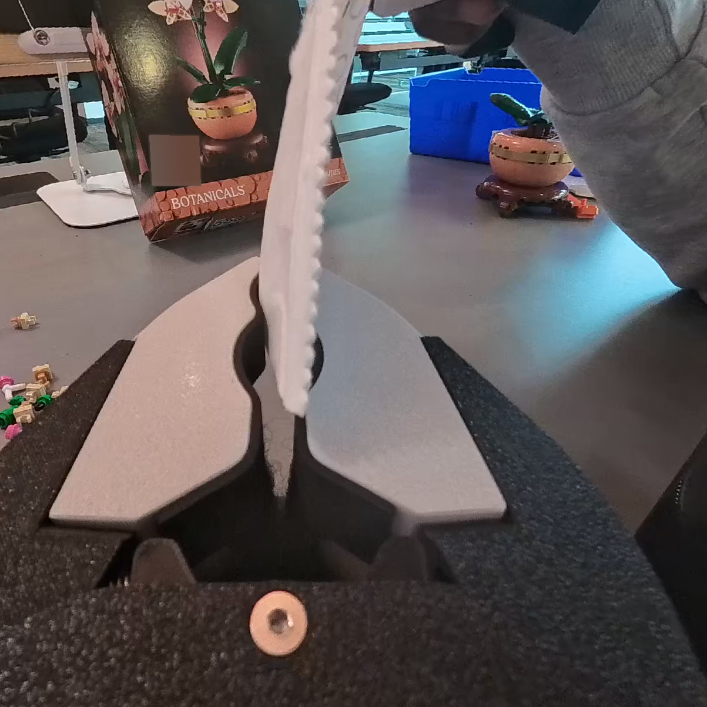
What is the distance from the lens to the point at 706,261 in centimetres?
31.1

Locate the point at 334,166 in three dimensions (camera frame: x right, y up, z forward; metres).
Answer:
(-0.019, 0.177, 0.424)

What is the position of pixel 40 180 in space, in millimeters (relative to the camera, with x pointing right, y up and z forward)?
(-397, 221, 525)

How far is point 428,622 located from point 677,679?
0.026m

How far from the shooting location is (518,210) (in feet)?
1.636

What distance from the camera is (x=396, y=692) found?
1.98 inches

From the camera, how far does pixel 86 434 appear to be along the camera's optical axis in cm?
7.2

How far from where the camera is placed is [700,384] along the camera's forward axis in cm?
28.7

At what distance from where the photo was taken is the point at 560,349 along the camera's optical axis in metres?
0.304

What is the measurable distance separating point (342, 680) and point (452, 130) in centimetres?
69.1

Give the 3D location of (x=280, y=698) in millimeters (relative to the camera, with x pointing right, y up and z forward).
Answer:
(-7, -32, 48)

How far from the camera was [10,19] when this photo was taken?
1.055ft

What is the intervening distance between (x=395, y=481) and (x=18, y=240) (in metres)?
0.448

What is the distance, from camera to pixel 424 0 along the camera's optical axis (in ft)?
0.355

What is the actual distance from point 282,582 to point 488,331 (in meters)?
0.200

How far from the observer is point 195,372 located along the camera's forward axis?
0.085 meters
